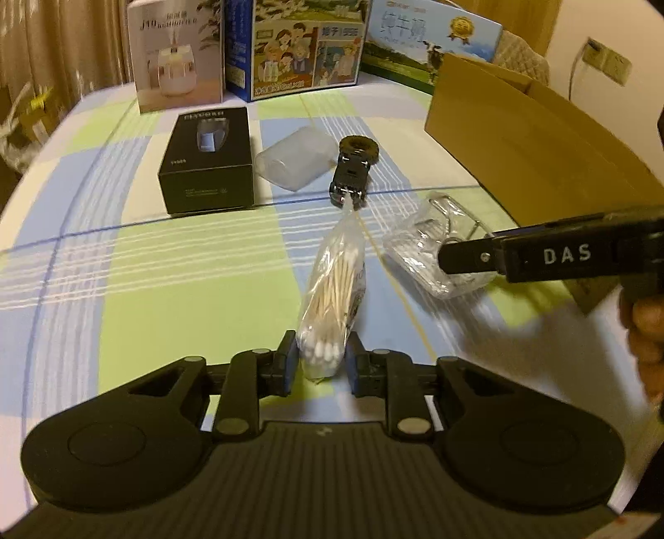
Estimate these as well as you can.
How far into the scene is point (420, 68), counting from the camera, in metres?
0.509m

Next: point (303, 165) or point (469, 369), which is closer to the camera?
Point (469, 369)

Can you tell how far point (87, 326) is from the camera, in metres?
0.170m

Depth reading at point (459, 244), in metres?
0.164m

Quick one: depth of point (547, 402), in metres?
0.057m

